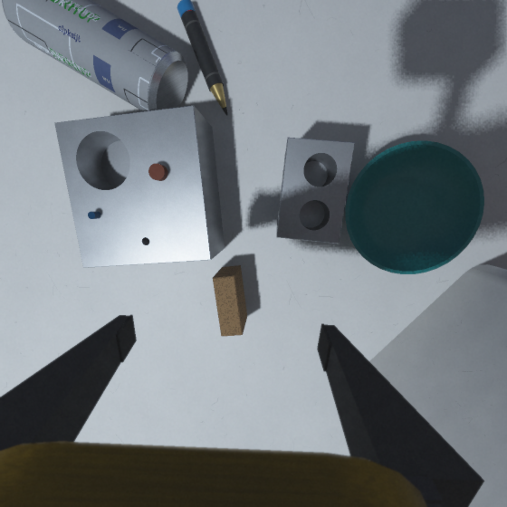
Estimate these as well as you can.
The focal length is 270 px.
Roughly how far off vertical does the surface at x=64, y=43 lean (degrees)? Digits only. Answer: 59
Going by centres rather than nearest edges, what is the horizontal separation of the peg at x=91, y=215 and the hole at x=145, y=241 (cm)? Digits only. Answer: 4
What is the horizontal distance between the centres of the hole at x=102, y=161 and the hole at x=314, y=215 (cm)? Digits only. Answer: 17
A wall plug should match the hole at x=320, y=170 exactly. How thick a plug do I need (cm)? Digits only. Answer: 2
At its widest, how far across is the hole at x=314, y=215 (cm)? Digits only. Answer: 2
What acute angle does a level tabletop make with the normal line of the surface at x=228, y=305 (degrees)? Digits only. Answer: 90
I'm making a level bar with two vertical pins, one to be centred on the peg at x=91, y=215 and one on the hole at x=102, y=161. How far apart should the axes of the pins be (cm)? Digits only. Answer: 4
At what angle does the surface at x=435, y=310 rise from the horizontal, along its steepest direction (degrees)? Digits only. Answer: 90
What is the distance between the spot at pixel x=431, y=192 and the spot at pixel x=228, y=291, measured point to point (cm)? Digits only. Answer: 20
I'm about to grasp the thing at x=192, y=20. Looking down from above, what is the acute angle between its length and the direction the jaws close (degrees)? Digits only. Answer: 65
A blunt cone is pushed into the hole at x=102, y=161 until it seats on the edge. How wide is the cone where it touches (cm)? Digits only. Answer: 4
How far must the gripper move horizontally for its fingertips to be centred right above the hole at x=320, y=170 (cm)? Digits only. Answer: 10
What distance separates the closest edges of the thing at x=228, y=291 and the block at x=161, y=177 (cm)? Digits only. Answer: 2
